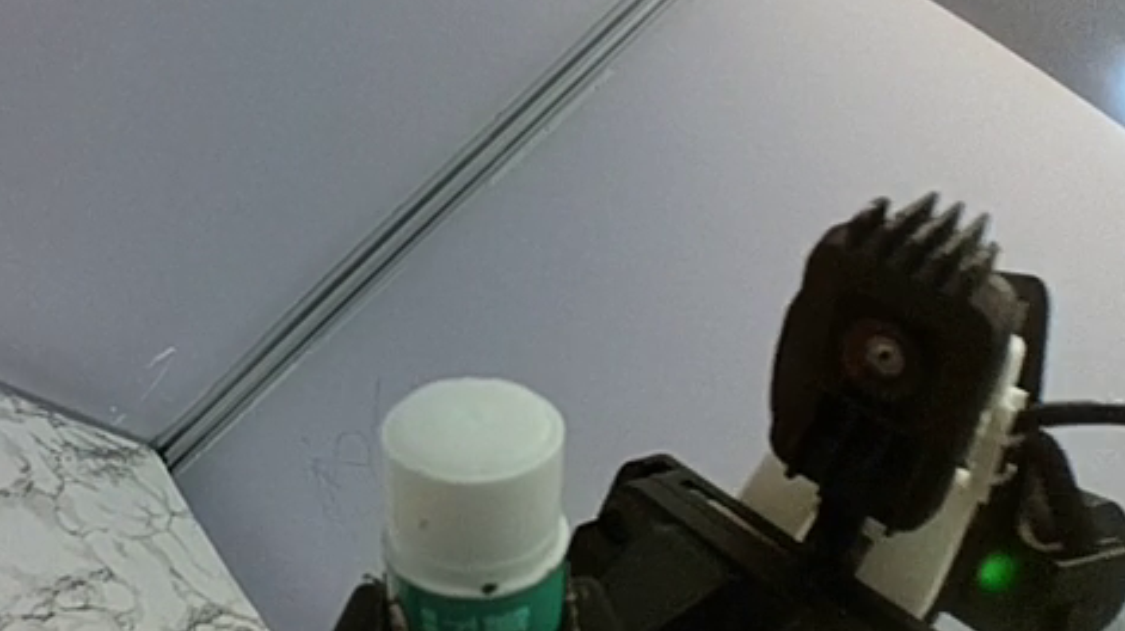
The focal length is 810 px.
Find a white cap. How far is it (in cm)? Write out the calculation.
Location: (474, 445)
Opposite edges: (389, 489), (561, 485)
Span in pixels = √((561 − 389)² + (489 − 485)²) = 172 px
Physical span ≈ 1.6 cm
Distance from the camera = focal length × physical span / span in pixels = 810 × 1.6 / 172 = 7.5 cm
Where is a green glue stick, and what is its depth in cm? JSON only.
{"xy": [474, 538], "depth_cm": 7.0}
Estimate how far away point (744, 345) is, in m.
0.695
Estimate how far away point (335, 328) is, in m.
0.835
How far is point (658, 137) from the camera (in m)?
0.825
